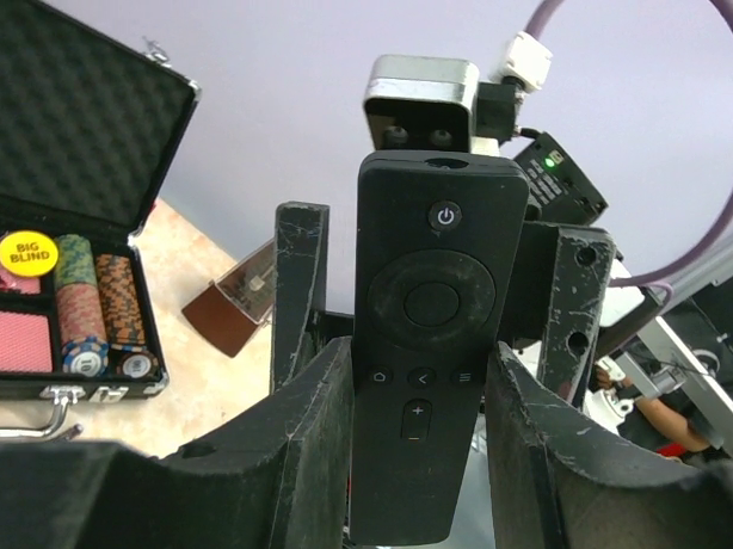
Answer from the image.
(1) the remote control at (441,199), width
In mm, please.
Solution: It's about 36 millimetres across.
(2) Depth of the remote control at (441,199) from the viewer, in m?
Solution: Roughly 0.12 metres from the viewpoint.
